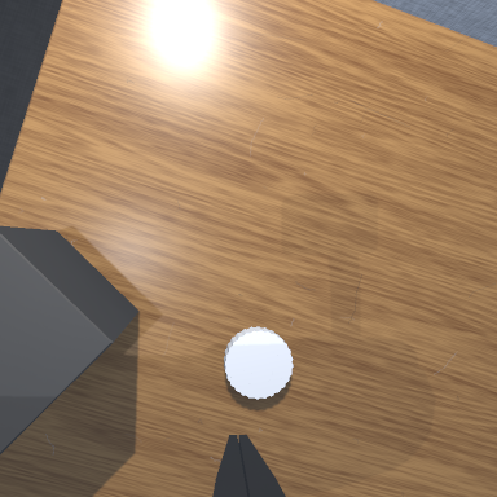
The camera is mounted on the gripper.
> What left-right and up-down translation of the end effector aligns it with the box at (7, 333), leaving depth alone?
left by 11.0 centimeters and up by 4.3 centimeters
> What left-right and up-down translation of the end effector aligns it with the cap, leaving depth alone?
right by 2.2 centimeters and up by 0.3 centimeters
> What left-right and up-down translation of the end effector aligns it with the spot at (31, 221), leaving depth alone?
left by 13.8 centimeters and up by 10.2 centimeters
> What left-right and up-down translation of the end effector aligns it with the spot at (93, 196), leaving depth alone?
left by 9.5 centimeters and up by 12.1 centimeters
